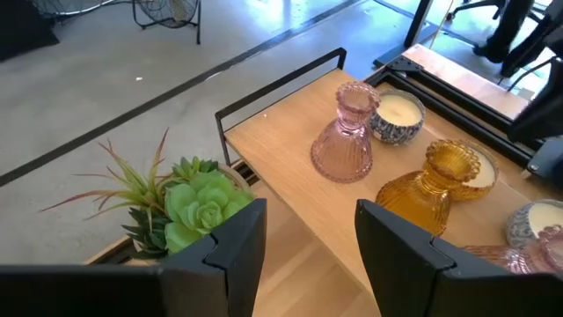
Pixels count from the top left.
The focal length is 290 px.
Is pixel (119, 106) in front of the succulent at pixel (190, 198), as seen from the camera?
No
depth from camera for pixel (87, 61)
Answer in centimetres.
Pixel (87, 61) sits about 206.5 cm away.
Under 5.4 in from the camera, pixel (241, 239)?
Yes
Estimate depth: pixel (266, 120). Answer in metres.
Roughly 0.354 m.
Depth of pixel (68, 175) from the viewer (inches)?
59.0 in, roughly.
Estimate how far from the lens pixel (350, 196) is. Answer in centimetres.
Pixel (350, 196) sits about 29.6 cm away.
